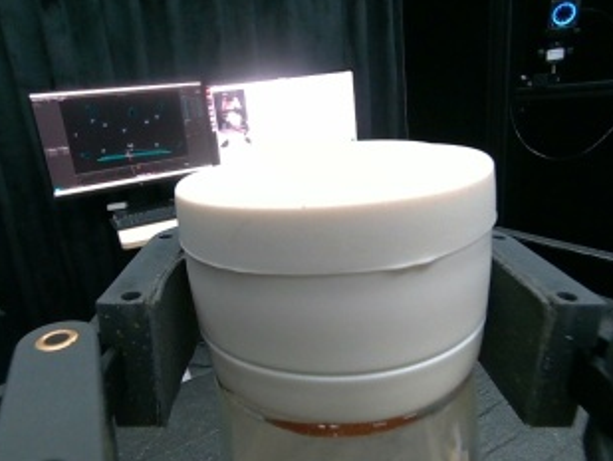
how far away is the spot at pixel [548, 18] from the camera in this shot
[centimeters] Approximately 117.7 centimeters.
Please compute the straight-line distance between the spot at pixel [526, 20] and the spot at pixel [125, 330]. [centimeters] Straight line: 142.3 centimeters.
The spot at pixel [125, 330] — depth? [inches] It's about 2.7 inches away.
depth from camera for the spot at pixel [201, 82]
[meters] Somewhere near 1.722 meters.
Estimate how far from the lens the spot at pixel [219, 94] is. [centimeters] Depth: 174.8 centimeters.
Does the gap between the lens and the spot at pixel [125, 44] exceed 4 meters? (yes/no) no
